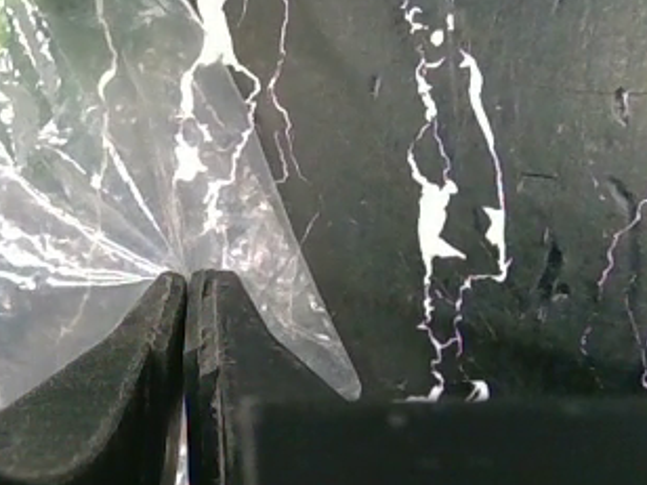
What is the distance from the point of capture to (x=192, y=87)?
0.19m

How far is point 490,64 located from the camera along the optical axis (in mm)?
159

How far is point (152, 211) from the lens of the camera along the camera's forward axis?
7.08 inches

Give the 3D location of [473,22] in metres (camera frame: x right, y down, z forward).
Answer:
(0.029, -0.042, 0.160)

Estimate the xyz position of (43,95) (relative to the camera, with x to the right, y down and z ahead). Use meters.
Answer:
(-0.064, -0.034, 0.182)

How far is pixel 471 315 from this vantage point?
16.4 centimetres

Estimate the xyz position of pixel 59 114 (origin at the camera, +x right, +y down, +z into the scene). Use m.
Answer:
(-0.060, -0.029, 0.182)

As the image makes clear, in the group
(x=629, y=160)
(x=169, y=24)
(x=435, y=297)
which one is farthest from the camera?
(x=169, y=24)

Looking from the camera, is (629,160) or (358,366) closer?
(629,160)

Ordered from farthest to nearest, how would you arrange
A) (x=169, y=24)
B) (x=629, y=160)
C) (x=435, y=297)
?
(x=169, y=24)
(x=435, y=297)
(x=629, y=160)

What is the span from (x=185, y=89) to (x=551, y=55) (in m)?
0.08

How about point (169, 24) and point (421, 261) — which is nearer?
point (421, 261)

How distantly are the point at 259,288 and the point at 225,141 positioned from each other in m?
0.03

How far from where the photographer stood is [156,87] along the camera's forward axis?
187 mm

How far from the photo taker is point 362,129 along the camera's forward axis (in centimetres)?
17.4

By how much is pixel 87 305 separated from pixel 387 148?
74 mm

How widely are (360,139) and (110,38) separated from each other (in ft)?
0.21

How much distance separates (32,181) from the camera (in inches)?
7.16

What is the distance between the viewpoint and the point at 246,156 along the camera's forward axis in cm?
18.6

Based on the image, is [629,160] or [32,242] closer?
[629,160]

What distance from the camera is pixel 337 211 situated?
178 millimetres
